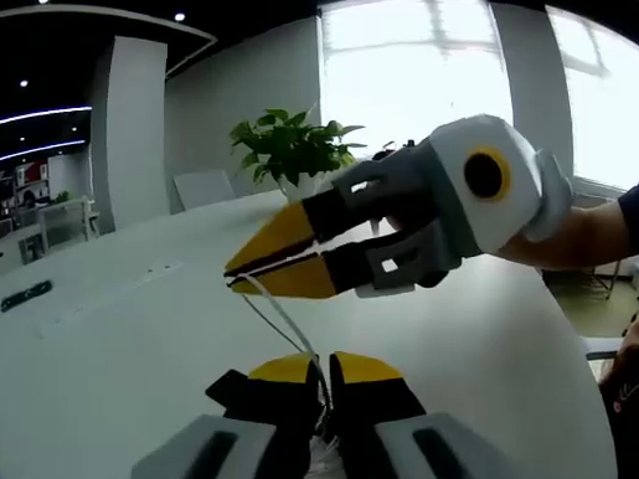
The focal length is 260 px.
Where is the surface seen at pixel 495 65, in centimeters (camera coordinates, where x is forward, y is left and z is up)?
(144.7, -147.9, 144.4)

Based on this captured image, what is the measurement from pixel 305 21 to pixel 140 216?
261.7 centimetres

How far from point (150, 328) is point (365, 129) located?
7.396ft

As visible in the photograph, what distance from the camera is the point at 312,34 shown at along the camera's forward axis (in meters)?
2.000

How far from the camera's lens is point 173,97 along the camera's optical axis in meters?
2.862

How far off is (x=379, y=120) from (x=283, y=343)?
2.213 m

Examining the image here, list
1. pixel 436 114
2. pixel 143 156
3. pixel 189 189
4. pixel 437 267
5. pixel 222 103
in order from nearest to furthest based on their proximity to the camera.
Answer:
pixel 437 267 → pixel 189 189 → pixel 436 114 → pixel 143 156 → pixel 222 103

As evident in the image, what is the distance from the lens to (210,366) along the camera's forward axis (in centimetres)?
19.4

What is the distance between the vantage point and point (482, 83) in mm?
1564

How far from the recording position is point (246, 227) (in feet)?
2.210

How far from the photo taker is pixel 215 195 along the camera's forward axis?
4.508ft

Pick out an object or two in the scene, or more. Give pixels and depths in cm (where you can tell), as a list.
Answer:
- white table (83, 354)
- black strip (235, 389)
- thin white earphone cable (282, 319)
- potted plant (288, 149): 73.7 cm

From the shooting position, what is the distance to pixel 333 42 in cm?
198.1

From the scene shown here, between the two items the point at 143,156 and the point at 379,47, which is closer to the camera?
the point at 379,47

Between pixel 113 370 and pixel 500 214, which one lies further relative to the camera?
pixel 113 370

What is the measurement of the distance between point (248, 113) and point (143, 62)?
1392 mm

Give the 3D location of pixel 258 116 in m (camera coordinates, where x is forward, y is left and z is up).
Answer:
(2.463, 0.633, 1.281)

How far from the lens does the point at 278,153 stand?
2.529ft
